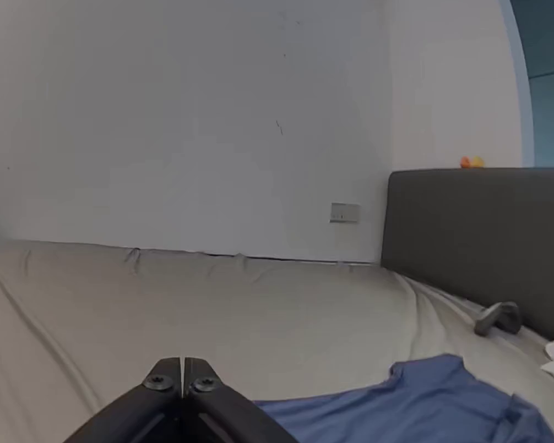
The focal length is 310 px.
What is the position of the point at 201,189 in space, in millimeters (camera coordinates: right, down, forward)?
(-348, -150, 1422)

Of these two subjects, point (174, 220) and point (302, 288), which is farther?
point (174, 220)

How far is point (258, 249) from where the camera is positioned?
1536 millimetres

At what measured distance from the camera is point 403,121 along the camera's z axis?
1605 millimetres

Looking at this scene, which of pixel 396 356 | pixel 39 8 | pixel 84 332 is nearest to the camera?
pixel 84 332

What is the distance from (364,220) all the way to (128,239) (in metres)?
1.222

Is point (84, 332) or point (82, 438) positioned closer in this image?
point (82, 438)

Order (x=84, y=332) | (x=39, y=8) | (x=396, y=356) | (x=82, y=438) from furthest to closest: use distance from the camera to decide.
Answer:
(x=39, y=8)
(x=396, y=356)
(x=84, y=332)
(x=82, y=438)

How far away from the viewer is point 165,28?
1279 millimetres

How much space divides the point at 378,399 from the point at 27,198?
1593 mm

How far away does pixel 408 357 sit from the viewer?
0.654 m

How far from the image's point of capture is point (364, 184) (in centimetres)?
166.6

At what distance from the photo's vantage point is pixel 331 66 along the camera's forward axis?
154.9 cm

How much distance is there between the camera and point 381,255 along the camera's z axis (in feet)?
5.739

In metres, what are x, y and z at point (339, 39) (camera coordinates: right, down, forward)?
(0.400, -0.976, 1.549)

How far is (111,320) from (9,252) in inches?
30.92

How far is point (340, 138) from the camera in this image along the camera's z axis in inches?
62.96

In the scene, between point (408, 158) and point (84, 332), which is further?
point (408, 158)

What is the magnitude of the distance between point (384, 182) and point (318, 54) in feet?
2.493

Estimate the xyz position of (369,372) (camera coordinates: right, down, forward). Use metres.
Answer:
(0.204, 0.297, 0.589)

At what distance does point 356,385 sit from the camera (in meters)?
0.537

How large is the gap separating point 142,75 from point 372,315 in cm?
137.4

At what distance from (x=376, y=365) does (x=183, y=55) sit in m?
1.450
